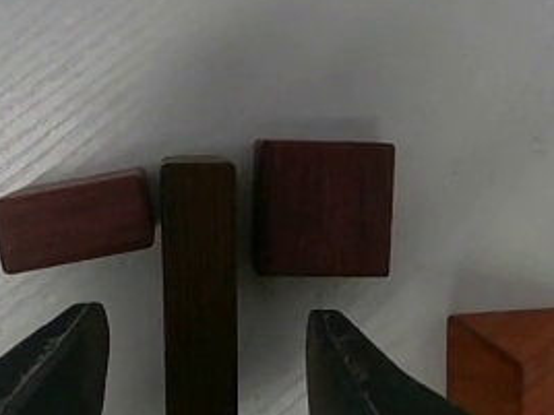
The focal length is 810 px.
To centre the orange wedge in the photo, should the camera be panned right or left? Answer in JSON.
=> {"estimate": "right"}
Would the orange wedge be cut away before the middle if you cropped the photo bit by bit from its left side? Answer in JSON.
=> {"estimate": "no"}
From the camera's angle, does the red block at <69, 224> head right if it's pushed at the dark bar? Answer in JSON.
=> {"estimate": "yes"}
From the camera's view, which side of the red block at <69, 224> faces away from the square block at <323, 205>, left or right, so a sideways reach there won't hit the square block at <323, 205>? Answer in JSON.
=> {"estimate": "left"}
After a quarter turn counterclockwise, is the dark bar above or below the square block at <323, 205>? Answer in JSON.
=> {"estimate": "below"}
